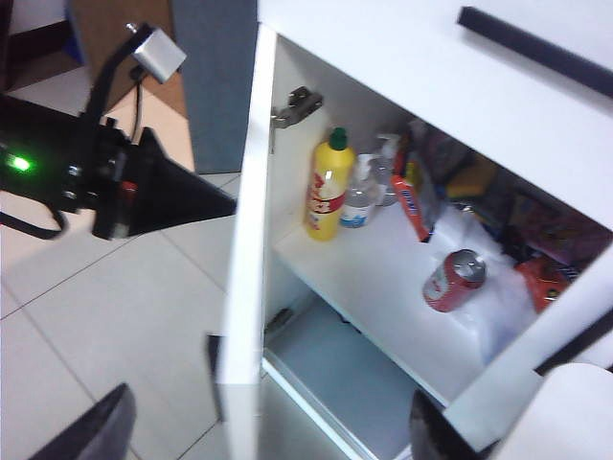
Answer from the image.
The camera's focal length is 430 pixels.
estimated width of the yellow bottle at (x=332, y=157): 58 mm
